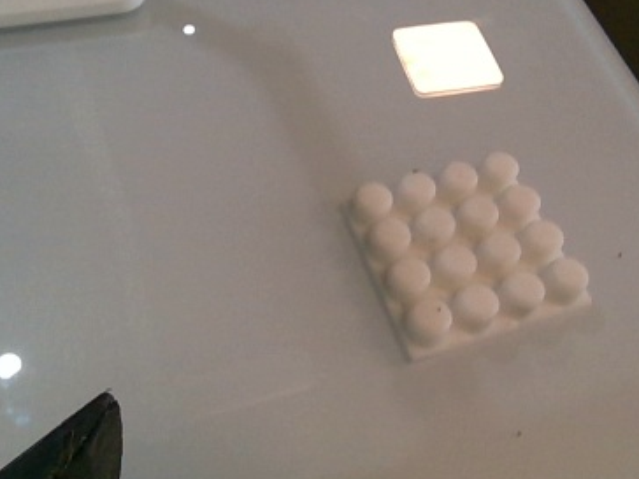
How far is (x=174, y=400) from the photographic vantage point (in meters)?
0.422

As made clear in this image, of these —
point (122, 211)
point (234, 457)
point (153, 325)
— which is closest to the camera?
point (234, 457)

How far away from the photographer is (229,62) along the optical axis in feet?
2.005

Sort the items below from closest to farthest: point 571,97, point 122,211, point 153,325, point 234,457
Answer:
point 234,457 → point 153,325 → point 122,211 → point 571,97

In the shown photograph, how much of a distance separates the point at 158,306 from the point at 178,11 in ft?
1.042

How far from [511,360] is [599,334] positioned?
0.213 feet

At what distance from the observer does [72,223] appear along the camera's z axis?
0.501 metres

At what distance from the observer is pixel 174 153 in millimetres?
544

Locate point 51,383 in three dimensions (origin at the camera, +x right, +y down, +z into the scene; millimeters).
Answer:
(-162, 87, 426)

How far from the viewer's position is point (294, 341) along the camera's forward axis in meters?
0.447

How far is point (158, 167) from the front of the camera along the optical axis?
535 millimetres

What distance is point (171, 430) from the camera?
41.0 centimetres

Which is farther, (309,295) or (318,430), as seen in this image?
(309,295)

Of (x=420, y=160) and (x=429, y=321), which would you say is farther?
(x=420, y=160)

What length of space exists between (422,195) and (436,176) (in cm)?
5.2

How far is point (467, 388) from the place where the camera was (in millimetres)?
428

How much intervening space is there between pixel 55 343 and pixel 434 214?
10.28 inches

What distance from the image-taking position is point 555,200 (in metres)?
0.521

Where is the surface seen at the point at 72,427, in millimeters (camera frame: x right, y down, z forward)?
(-32, 24, 90)

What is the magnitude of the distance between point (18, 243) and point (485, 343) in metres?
0.323

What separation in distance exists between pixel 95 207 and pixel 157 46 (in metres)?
0.184

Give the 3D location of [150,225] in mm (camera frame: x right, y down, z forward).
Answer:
(-120, -10, 502)

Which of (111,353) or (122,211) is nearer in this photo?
(111,353)
